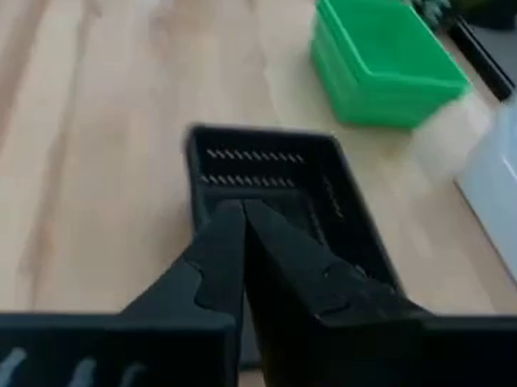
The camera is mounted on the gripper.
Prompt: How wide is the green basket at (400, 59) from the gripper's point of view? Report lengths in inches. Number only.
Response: 5.6

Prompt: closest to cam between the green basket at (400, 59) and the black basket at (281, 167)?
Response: black basket

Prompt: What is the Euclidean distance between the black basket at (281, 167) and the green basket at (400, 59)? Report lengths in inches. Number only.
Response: 9.9

